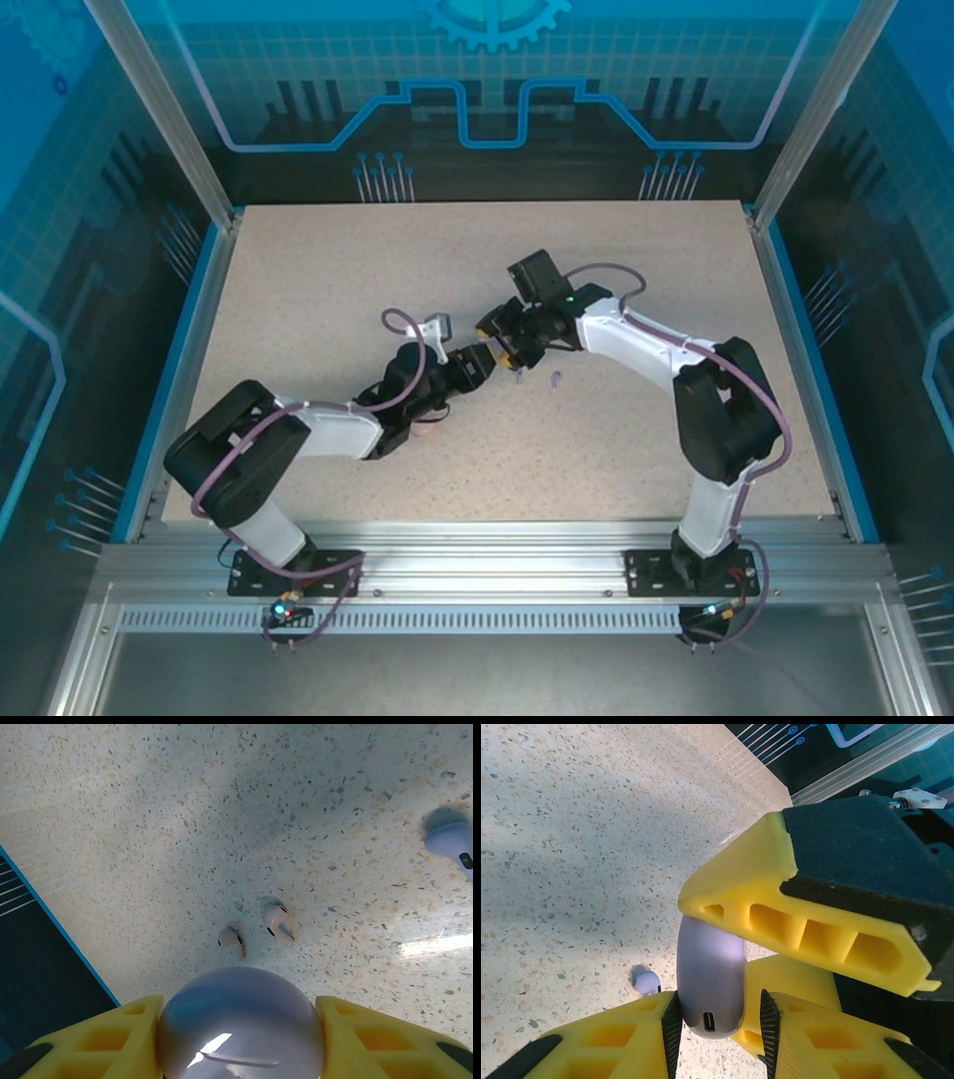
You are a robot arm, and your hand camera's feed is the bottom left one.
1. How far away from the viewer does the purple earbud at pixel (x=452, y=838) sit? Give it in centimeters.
10.8
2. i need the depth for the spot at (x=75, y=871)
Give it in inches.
14.8
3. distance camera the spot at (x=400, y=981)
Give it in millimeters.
167
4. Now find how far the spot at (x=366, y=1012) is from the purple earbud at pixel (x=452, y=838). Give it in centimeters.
7.7
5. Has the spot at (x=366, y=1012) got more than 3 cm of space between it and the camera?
Yes
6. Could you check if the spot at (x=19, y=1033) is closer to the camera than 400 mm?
No
